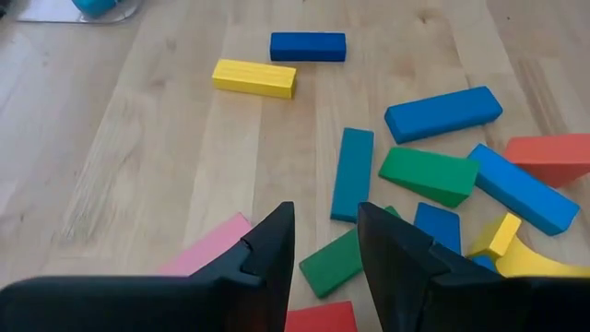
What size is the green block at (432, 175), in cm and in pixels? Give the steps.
Physical span ≈ 6.2 cm
Edge pixels: (384, 161), (472, 187)
Span in the image = √((472 - 384)² + (187 - 161)²) = 92 px
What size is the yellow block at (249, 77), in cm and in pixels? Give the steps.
Physical span ≈ 7.2 cm
Edge pixels: (213, 73), (294, 83)
Span in the image = √((294 - 213)² + (83 - 73)²) = 82 px
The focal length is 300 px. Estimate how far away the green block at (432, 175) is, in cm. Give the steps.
Distance = focal length × physical span / span in the image = 300 × 6.2 / 92 = 20.2 cm
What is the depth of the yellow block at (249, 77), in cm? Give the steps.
Distance = focal length × physical span / span in the image = 300 × 7.2 / 82 = 26.3 cm
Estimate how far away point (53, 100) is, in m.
0.27
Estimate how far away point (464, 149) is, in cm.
24.0
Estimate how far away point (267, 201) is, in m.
0.22
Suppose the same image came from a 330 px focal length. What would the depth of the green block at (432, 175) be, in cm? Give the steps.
Distance = focal length × physical span / span in the image = 330 × 6.2 / 92 = 22.2 cm
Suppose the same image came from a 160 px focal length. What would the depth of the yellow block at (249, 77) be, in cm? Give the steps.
Distance = focal length × physical span / span in the image = 160 × 7.2 / 82 = 14.0 cm
